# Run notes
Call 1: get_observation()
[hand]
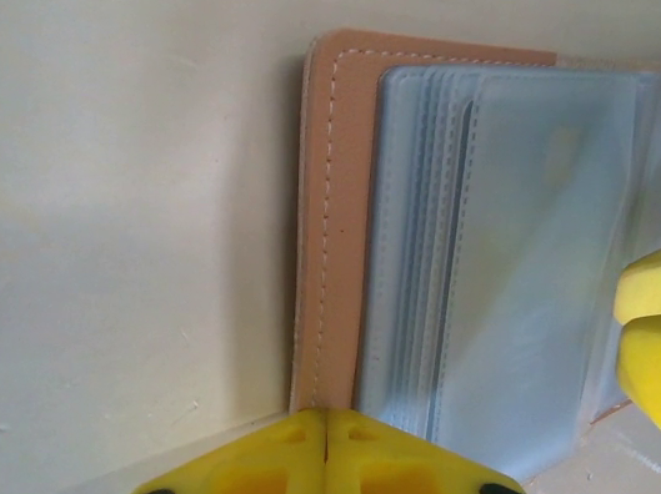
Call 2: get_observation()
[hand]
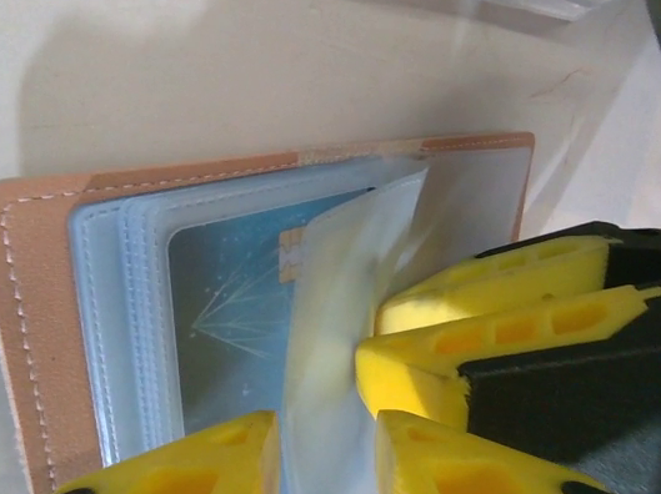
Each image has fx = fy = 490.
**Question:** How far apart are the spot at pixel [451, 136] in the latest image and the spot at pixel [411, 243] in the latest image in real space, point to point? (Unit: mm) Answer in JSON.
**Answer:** {"result_mm": 33}

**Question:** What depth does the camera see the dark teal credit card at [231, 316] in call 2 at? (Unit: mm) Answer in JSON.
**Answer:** {"result_mm": 94}

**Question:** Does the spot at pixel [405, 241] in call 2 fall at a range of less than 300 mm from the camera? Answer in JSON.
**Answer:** {"result": true}

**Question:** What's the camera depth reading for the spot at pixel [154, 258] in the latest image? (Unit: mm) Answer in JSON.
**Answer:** {"result_mm": 79}

